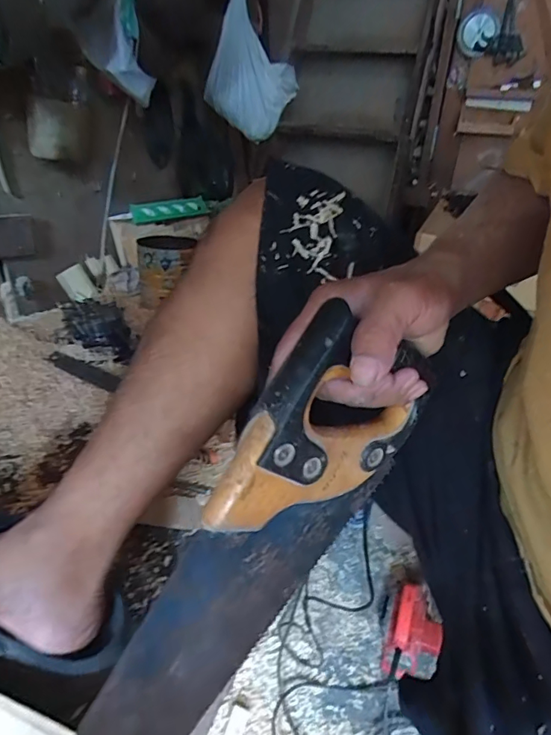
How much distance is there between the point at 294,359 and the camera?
25.6 centimetres

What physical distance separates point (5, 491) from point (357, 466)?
1.636ft

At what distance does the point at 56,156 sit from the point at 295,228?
3.767ft

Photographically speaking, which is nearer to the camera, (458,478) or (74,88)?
(458,478)

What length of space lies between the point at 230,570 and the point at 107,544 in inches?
6.98

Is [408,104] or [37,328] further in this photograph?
[408,104]

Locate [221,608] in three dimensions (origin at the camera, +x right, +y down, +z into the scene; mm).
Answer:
(-32, 142, 279)

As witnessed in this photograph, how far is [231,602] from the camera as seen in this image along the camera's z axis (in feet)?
0.925

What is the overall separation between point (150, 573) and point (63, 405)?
33.8 cm

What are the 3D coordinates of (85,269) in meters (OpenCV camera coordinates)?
(-0.565, -0.292, 1.410)

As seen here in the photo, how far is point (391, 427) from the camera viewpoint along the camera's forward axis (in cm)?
30.9

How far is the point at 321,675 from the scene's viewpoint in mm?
1145

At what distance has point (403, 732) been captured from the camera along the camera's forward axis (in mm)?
1036

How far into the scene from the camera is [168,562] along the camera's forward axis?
52.5 cm

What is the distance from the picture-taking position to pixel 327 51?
206.6 cm

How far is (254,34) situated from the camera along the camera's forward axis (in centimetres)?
130.5

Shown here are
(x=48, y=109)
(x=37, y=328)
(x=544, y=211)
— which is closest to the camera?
(x=544, y=211)

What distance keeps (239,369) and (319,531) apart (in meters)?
0.156

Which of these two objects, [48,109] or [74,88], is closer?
[48,109]

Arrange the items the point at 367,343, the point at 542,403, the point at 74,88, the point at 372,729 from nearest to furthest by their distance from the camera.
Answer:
the point at 367,343 → the point at 542,403 → the point at 372,729 → the point at 74,88

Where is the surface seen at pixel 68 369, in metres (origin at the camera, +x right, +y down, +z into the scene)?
(-0.348, 0.003, 0.799)

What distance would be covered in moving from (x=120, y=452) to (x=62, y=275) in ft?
3.638

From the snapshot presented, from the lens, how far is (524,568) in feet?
1.136
